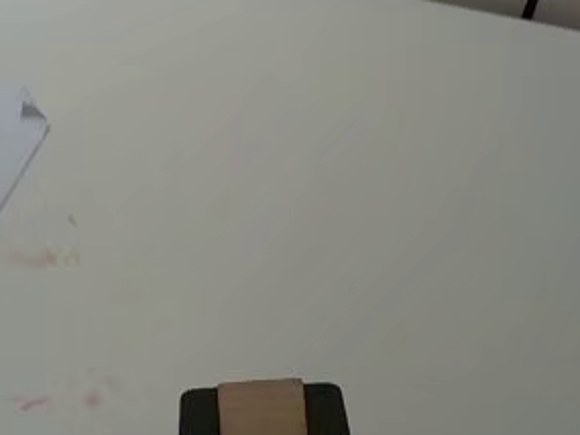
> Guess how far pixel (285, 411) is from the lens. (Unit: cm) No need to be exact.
It's roughly 15 centimeters from the lens.
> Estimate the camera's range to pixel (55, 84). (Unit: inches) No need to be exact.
Maybe 12 inches.
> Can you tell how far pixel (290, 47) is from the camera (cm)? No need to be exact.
33 centimeters from the camera.
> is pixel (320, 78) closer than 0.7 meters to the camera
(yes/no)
yes
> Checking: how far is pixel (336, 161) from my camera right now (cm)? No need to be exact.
The depth is 29 centimeters.
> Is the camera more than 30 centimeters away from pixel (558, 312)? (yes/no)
no
